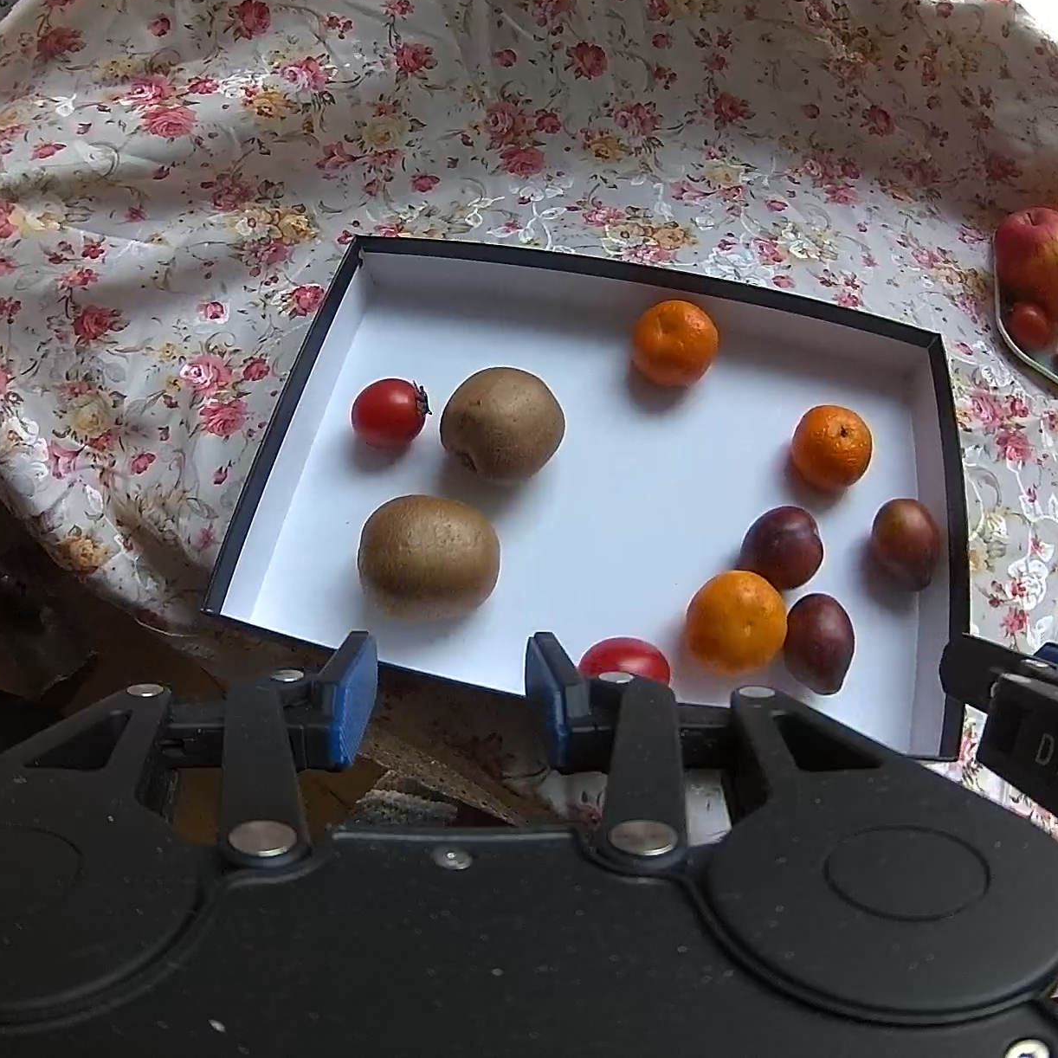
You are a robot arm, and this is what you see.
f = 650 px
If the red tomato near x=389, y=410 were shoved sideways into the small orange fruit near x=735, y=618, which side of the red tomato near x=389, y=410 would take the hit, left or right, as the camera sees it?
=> right
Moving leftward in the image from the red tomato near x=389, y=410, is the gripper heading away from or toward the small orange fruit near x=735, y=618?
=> away from
